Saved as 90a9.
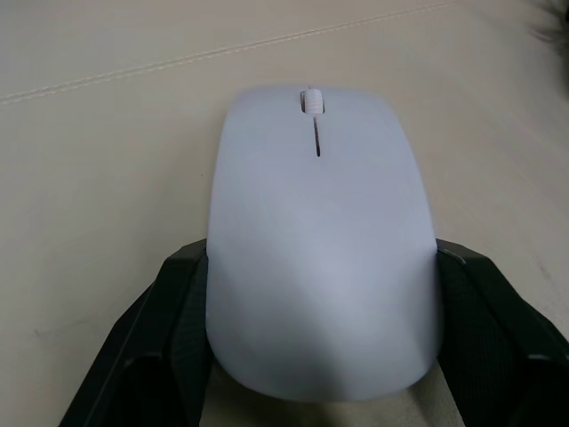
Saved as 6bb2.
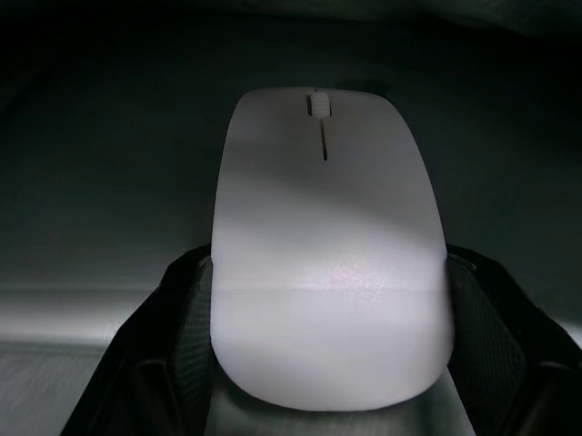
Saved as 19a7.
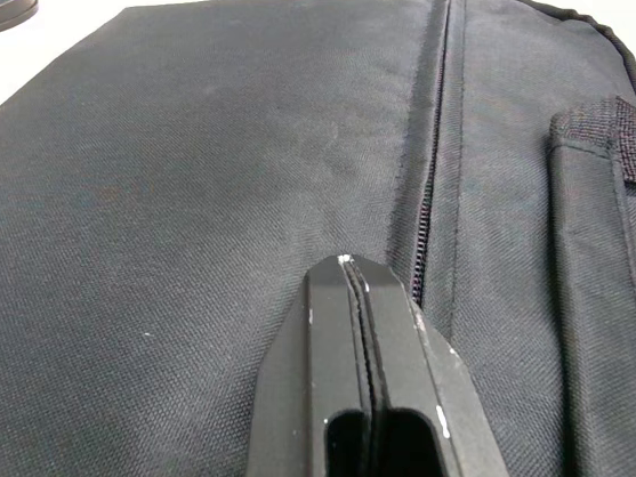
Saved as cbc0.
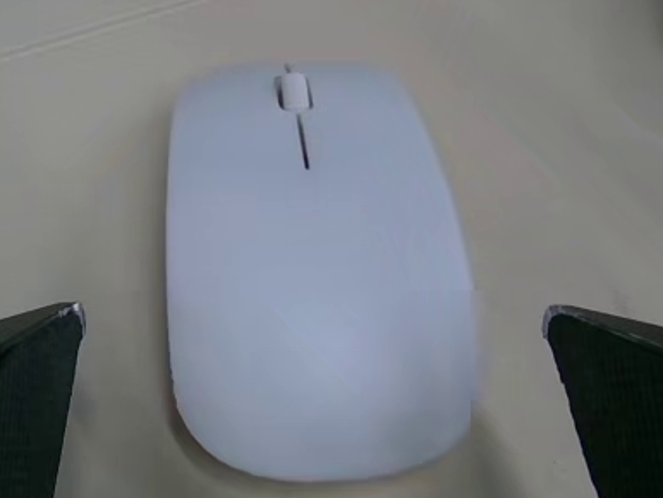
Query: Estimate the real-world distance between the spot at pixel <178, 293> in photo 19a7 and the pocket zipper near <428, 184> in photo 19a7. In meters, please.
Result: around 0.068 metres
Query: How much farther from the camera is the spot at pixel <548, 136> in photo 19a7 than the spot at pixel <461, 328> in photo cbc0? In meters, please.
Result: 0.026 metres
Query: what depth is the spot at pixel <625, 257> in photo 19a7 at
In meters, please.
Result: around 0.106 metres
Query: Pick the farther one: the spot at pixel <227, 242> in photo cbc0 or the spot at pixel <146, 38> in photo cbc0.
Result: the spot at pixel <146, 38> in photo cbc0
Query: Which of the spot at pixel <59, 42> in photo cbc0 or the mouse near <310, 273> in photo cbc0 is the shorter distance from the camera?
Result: the mouse near <310, 273> in photo cbc0
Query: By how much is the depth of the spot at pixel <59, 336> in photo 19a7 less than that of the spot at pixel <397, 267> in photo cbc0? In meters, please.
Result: 0.031 metres
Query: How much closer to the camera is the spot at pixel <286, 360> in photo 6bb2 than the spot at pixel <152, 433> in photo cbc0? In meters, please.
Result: 0.042 metres
